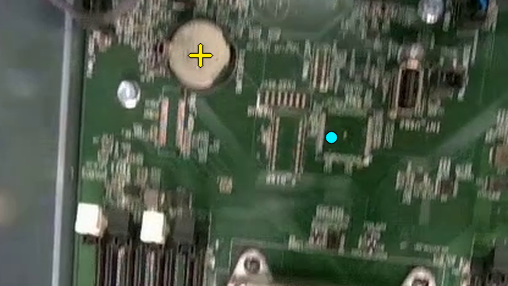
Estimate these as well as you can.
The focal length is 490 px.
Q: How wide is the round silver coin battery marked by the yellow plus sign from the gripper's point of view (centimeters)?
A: 2.1
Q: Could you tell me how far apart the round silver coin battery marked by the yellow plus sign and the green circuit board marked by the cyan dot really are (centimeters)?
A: 4.9
